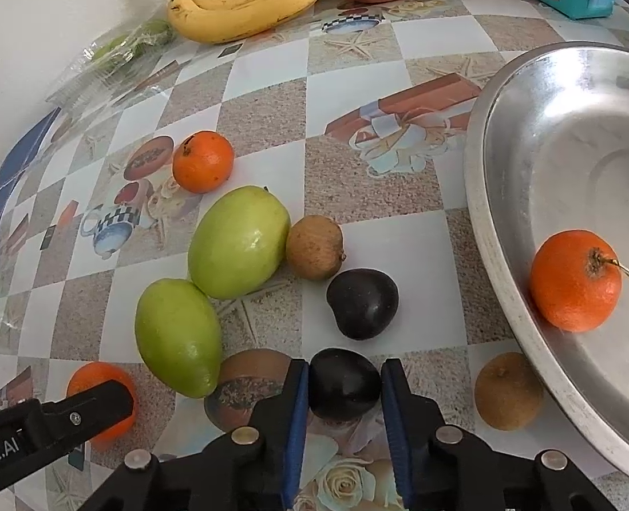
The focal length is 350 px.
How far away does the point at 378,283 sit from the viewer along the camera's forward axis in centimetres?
12.5

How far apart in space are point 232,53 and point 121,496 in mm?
322

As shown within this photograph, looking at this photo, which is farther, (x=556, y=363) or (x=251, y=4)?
(x=251, y=4)

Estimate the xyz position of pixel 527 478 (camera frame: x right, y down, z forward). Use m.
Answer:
(0.048, 0.050, 0.057)

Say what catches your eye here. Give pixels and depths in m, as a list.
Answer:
- small orange [202, 161]: 0.178 m

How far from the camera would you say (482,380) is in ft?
0.325

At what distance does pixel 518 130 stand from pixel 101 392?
0.711 ft

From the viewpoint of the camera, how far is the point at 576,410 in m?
0.070

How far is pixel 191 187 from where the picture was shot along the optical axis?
0.611 ft

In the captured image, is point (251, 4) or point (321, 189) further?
point (251, 4)

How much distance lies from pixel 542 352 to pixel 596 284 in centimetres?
3.2

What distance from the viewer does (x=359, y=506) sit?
10.4cm

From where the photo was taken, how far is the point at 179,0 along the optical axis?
0.282 meters

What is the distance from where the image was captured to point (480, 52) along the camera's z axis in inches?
7.31

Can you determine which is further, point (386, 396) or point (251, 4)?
point (251, 4)

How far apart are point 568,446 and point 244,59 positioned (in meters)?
0.327

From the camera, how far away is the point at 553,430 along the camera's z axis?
0.093m

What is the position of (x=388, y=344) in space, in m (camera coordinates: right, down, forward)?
(0.028, 0.034, 0.129)
